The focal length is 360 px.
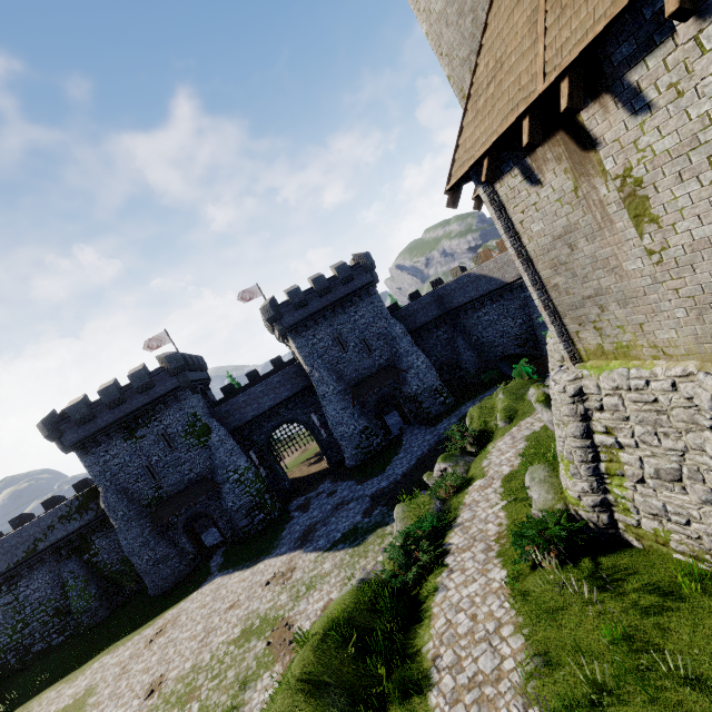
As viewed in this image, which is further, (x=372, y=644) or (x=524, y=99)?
(x=372, y=644)

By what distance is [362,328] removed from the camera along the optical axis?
114ft

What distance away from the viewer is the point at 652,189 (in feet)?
19.4

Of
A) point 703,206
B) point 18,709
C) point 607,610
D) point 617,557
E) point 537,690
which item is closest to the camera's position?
point 703,206

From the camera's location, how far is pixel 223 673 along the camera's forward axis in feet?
54.1

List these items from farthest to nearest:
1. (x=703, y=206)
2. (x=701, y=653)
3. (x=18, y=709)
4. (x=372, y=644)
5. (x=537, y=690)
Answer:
(x=18, y=709) → (x=372, y=644) → (x=537, y=690) → (x=701, y=653) → (x=703, y=206)

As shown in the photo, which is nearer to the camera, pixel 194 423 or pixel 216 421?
pixel 194 423

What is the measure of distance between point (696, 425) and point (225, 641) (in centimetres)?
2239

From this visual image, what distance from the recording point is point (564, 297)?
863cm

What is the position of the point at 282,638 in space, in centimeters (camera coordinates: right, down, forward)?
(-345, 1317, 1662)

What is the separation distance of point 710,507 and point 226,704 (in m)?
18.5

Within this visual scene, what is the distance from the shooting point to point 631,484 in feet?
27.8

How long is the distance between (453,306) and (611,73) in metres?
31.7

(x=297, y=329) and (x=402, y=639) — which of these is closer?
(x=402, y=639)

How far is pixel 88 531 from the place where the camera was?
31.8 m

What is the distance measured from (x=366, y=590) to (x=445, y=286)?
98.1 feet

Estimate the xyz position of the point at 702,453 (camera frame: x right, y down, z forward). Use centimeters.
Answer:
(671, 188, 689)

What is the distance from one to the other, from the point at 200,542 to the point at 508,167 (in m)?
36.1

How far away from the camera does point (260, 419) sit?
117ft

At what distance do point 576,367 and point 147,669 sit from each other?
26.7 m

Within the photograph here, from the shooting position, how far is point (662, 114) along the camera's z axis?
531 cm

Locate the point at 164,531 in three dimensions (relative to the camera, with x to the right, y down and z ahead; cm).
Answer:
(-1637, 1495, 3038)

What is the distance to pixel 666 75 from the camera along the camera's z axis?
5.05 meters
